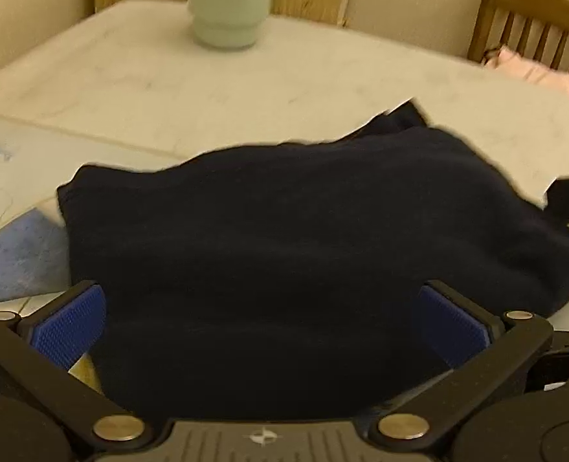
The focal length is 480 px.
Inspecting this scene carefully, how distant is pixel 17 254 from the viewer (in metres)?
0.256

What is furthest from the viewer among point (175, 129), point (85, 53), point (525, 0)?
point (525, 0)

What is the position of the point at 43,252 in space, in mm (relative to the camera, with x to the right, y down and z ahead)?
(-139, 16, 261)

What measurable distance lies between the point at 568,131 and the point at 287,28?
0.349m

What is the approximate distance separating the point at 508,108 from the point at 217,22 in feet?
1.056

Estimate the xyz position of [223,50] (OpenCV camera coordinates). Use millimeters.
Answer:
(-63, -184, 477)

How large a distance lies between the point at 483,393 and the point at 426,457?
0.018m

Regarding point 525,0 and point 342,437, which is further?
point 525,0

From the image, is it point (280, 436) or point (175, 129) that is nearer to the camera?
point (280, 436)

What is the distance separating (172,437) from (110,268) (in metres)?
0.152

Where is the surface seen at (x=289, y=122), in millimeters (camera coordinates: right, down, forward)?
(4, -89, 396)

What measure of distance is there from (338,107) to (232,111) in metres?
0.096

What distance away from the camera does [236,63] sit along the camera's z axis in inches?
18.09

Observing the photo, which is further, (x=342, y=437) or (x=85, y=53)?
(x=85, y=53)

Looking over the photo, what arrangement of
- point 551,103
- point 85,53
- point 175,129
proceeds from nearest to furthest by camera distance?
point 175,129
point 85,53
point 551,103

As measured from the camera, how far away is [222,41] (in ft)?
1.513

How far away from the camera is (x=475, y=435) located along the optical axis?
61 mm

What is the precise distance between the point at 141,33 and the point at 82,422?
50.5cm

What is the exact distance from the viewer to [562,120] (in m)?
0.489

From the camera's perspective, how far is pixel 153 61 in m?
0.443

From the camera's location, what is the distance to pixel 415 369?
201mm

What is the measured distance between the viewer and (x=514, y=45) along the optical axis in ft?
3.545

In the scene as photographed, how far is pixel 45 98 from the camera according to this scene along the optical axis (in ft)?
1.231
